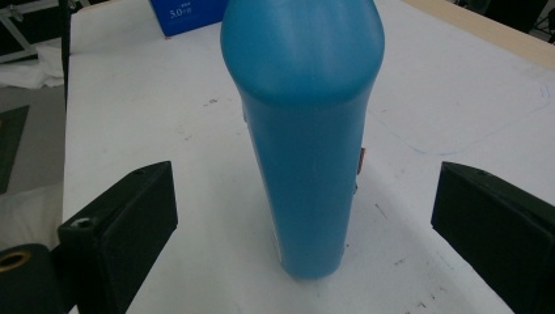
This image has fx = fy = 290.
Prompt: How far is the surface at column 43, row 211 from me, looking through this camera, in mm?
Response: 399 millimeters.

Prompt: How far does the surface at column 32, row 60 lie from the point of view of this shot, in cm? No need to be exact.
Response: 162 centimeters.

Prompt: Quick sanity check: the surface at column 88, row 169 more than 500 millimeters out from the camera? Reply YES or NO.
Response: NO.

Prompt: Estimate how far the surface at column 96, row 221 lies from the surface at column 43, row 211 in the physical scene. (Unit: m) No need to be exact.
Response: 0.45 meters.

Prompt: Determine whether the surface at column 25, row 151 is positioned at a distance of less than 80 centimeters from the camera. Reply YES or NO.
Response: NO.

